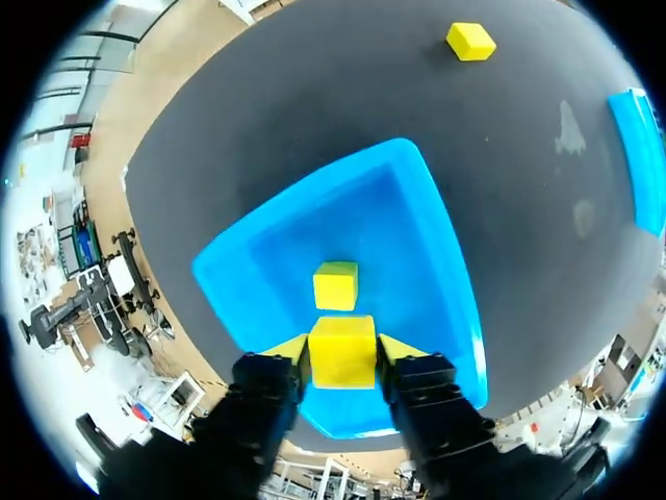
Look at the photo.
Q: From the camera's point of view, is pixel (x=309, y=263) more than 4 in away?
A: Yes
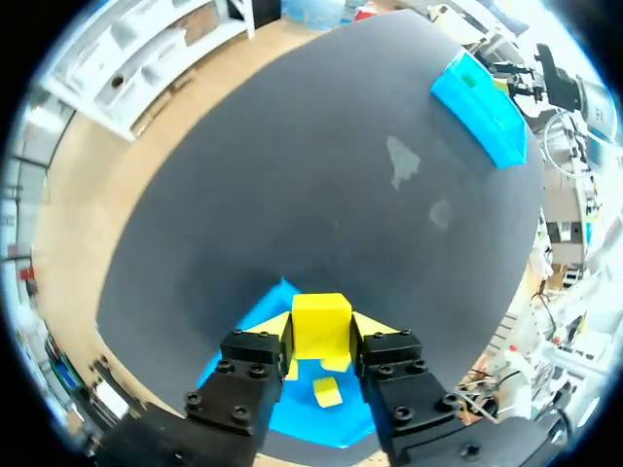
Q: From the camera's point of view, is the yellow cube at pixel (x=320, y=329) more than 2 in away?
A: Yes
